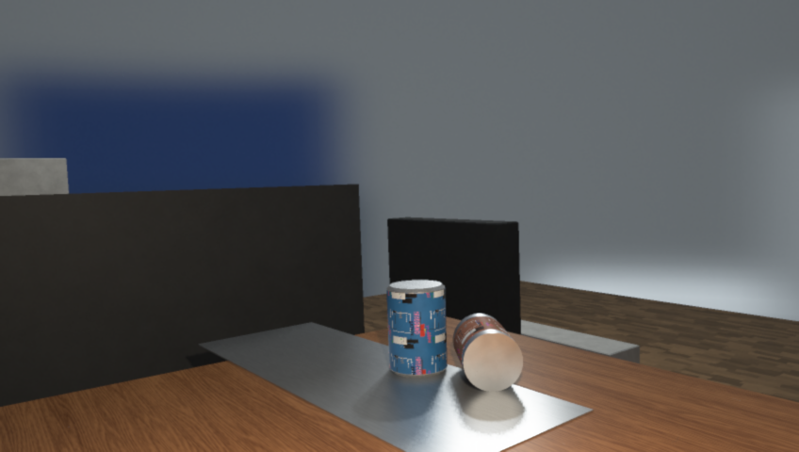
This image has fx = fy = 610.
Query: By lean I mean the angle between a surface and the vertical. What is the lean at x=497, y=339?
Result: 1°
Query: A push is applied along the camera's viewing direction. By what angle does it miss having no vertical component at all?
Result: 4°
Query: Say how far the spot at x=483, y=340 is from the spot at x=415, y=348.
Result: 9.7 cm
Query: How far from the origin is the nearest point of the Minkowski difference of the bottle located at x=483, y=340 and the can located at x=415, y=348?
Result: 0.9 cm
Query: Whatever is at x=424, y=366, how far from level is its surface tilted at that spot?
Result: 90°
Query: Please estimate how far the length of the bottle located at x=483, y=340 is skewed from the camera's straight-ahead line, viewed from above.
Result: 2°
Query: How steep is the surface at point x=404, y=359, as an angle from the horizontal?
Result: 90°
